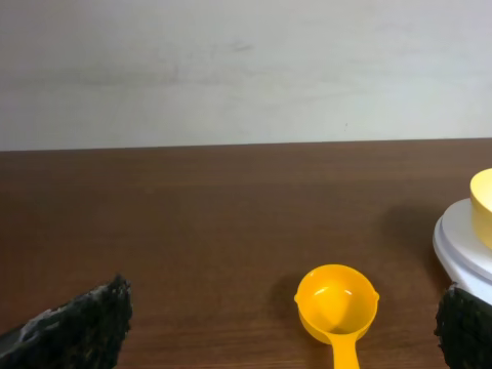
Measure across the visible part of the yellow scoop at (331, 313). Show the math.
Real size ≈ 5.9 cm
Endpoints: (296, 302), (368, 326)
Apparent size = √((368 − 296)² + (326 − 302)²) = 76 px
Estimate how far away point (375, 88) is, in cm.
58.1
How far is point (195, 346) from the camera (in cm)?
26.7
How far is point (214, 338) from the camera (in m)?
0.274
